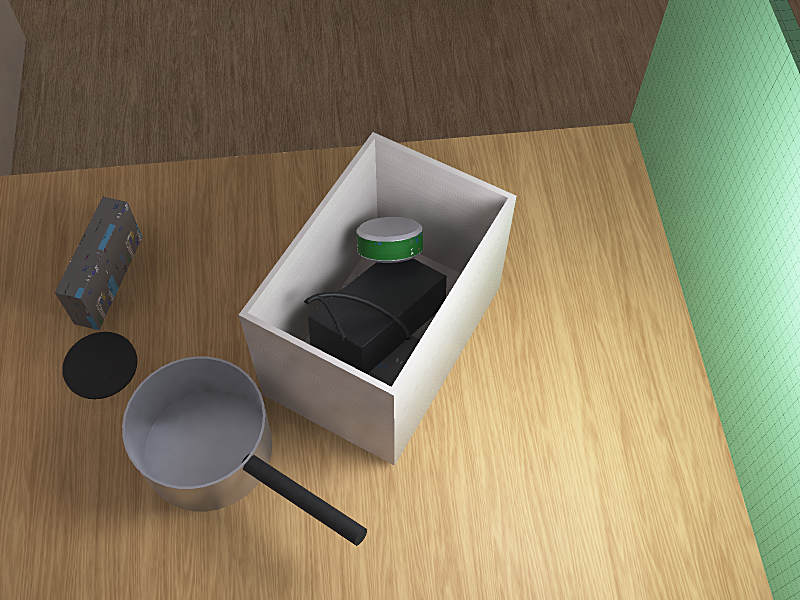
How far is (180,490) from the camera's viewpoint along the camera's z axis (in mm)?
1102

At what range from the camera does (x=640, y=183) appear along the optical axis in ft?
4.690

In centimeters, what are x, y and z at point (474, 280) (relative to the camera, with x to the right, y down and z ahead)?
(8.9, -2.3, 114.5)

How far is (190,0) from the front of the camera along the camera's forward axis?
2.761 m

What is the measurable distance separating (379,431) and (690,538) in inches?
15.91

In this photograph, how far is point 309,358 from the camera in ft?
3.481

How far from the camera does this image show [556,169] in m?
1.442

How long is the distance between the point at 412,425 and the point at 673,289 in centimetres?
43.0

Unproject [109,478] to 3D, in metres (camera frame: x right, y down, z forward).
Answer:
(-0.366, 0.225, 1.201)

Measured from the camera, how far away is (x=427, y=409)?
1247mm

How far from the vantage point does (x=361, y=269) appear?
1350 millimetres

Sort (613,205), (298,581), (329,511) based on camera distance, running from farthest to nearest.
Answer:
(613,205) > (298,581) > (329,511)

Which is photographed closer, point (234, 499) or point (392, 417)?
point (392, 417)

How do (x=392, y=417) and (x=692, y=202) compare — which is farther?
(x=692, y=202)

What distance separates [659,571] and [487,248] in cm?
44.0

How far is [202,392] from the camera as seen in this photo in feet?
4.118

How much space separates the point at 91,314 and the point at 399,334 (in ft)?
1.380
